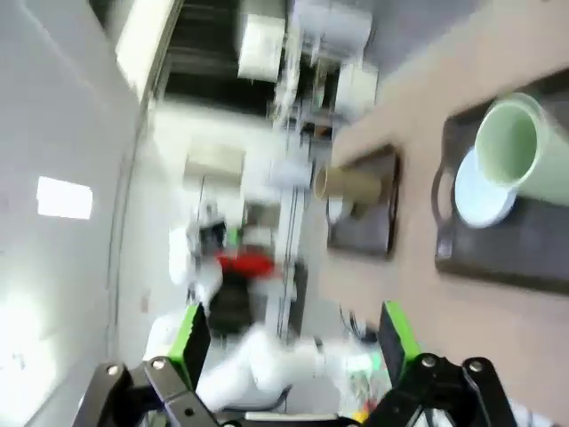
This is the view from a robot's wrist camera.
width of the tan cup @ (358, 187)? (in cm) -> About 7.3 cm.
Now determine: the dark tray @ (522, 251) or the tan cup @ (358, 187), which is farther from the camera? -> The tan cup.
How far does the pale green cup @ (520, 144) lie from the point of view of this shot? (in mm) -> About 290 mm.
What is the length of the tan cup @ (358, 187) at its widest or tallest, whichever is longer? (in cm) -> About 17.1 cm.
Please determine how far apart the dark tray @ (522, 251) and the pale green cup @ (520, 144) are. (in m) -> About 0.167 m.
